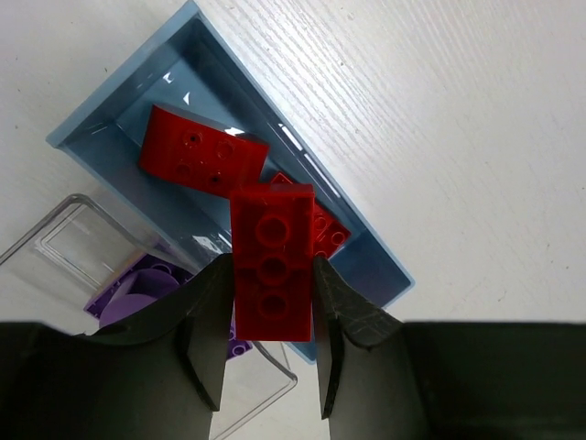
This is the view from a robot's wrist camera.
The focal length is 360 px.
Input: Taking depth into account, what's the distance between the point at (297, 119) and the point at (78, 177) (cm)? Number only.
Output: 13
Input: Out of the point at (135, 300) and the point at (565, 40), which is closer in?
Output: point at (135, 300)
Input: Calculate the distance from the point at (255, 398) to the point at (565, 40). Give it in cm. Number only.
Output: 35
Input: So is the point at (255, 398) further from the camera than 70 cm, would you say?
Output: no
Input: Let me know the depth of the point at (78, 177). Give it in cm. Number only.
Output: 21
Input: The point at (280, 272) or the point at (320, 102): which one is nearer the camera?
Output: point at (280, 272)
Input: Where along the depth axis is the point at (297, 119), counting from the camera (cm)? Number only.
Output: 22
